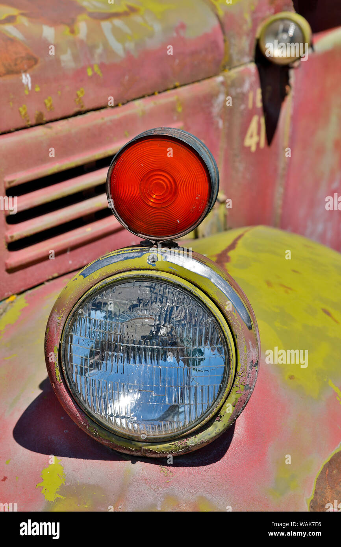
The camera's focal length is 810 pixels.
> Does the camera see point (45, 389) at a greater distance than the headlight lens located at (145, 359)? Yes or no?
Yes
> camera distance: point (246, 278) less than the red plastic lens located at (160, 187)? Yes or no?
No
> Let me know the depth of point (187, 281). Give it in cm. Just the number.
83.7
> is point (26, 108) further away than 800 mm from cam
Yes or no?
Yes
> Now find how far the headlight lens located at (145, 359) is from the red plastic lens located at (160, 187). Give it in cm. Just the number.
18.0
